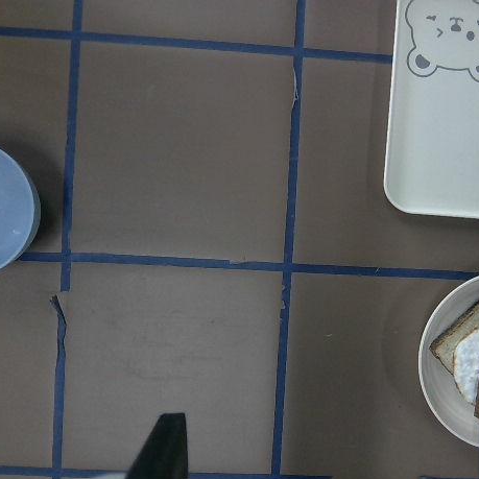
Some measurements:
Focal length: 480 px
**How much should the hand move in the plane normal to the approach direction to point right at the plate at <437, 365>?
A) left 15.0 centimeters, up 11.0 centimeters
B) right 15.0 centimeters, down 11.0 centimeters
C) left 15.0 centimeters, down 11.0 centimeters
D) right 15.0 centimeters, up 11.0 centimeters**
B) right 15.0 centimeters, down 11.0 centimeters

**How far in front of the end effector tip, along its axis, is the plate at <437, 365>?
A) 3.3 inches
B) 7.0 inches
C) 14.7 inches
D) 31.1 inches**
C) 14.7 inches

